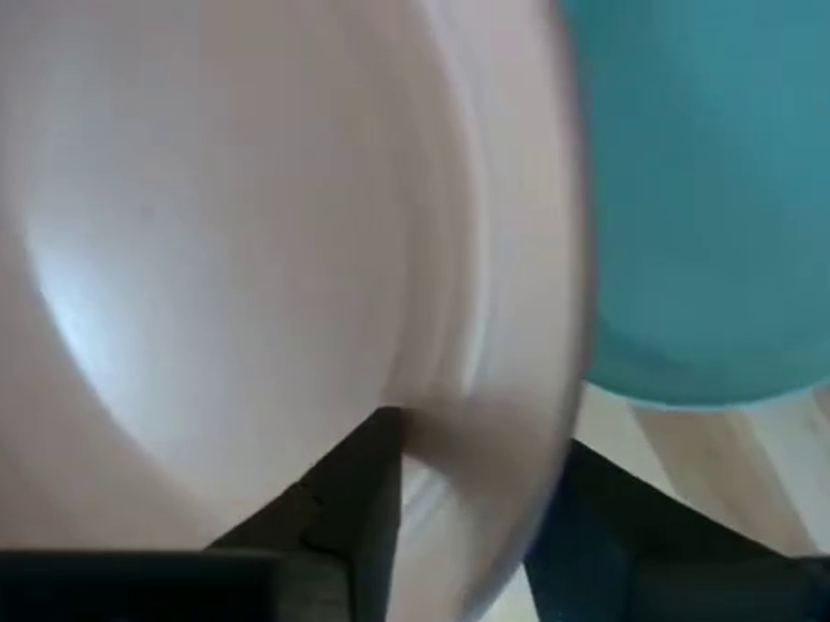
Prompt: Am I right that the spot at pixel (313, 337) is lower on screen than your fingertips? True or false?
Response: False.

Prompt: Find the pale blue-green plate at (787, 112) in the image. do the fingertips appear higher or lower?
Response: Lower.

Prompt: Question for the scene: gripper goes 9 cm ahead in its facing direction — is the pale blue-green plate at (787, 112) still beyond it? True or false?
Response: True.

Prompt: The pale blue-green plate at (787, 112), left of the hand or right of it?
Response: Right.

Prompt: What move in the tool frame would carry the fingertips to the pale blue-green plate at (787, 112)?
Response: 12.4 cm right; 5.8 cm up; 12.6 cm forward.

